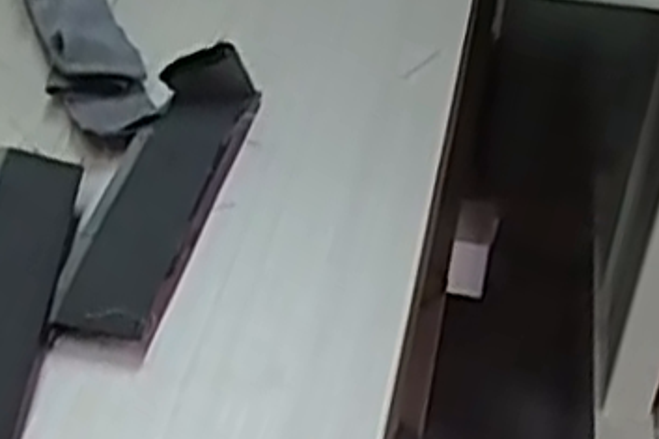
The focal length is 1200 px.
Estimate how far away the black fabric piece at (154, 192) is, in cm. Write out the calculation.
Opposite edges: (229, 42), (90, 337)
True size ≈ 15.3 cm
Size in the image = sqrt((229 - 90)^2 + (337 - 42)^2) = 326 px
Distance from the camera = focal length * true size / size in the image = 1200 * 15.3 / 326 = 56.3 cm
